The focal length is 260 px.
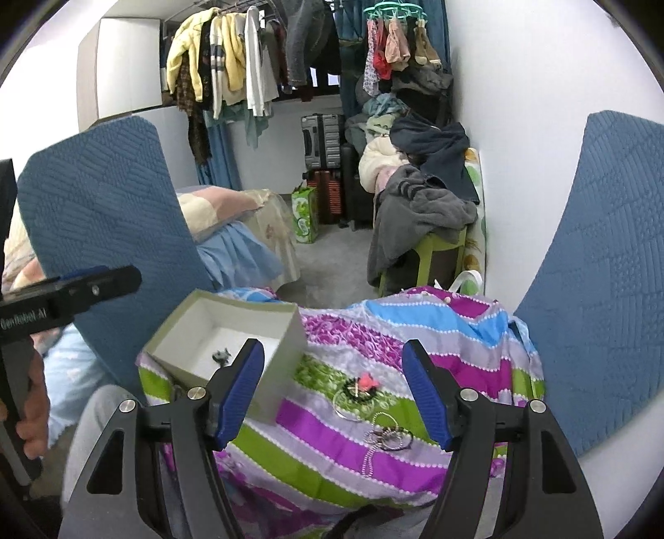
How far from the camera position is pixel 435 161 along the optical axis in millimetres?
944

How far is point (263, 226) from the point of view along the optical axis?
926 mm

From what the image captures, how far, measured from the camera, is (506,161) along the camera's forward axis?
2.032 feet

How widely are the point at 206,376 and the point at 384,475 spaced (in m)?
0.37

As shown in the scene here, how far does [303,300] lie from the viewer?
49.57 inches

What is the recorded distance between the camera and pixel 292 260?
1152mm

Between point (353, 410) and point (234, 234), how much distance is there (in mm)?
594

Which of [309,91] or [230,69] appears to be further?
[309,91]

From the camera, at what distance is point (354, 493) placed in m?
0.25

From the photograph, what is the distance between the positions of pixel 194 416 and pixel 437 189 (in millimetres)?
961

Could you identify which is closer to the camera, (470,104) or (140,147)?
(140,147)

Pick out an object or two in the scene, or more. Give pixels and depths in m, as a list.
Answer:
- box [283, 393]: 0.381 m

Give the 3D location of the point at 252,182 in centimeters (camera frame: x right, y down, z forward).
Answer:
(-84.0, -102.2, 254.3)

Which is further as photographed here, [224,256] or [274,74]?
[274,74]

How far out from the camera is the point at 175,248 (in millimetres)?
496

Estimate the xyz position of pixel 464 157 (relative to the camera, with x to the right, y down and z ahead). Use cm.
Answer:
(59.2, -53.0, 92.7)

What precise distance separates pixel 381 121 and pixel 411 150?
451mm

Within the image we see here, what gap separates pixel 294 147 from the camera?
7.202 ft
